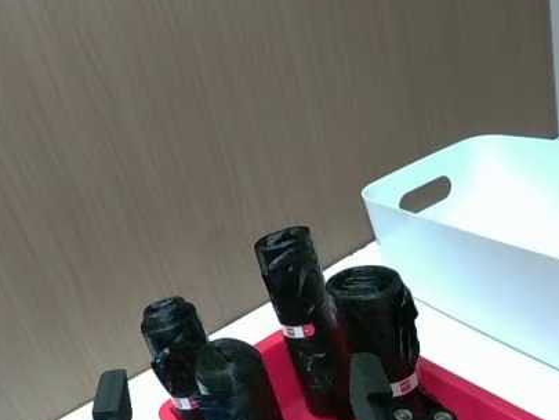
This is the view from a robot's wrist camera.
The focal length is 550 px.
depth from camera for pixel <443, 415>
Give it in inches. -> 6.5in
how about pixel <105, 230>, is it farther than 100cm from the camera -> no
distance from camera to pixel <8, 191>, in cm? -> 48.6cm
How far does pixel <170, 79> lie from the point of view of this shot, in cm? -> 55.2cm
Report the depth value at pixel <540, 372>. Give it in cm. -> 47.0cm
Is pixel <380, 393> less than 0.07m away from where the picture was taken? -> no
